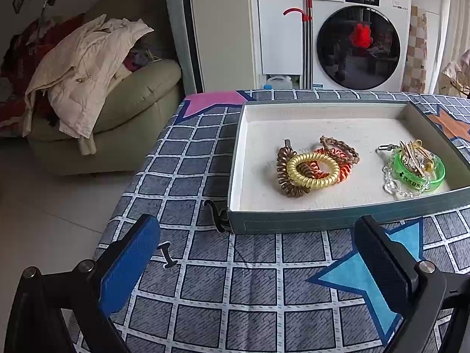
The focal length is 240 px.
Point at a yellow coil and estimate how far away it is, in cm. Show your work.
Location: (305, 157)
Opposite edges: (286, 170), (339, 170)
Span in the image = 339 - 286 = 53 px
Actual span ≈ 5.7 cm
Depth = focal length · actual span / span in the image = 240 · 5.7 / 53 = 25.8 cm
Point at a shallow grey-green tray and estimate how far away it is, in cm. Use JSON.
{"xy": [250, 193], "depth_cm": 25.2}
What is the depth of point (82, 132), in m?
0.74
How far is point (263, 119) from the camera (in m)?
0.37
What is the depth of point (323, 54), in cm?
117.9
